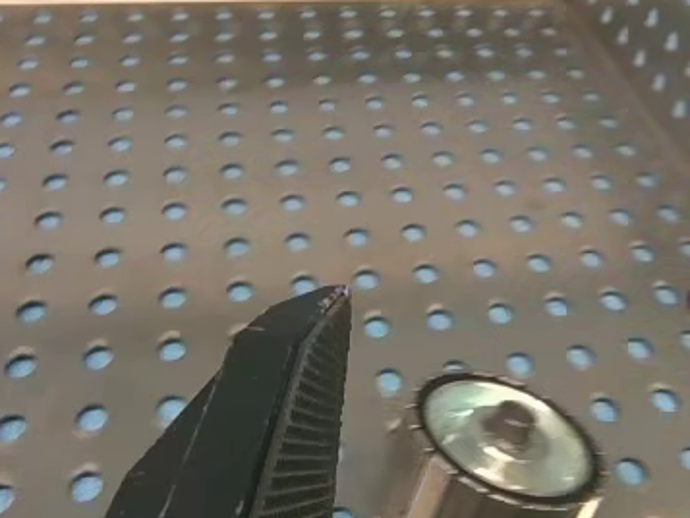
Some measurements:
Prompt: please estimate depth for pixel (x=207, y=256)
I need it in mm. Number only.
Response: 209

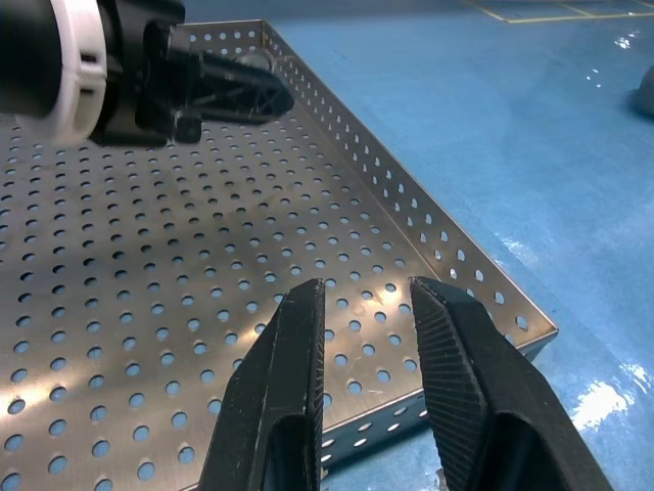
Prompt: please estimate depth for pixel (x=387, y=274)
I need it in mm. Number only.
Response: 244

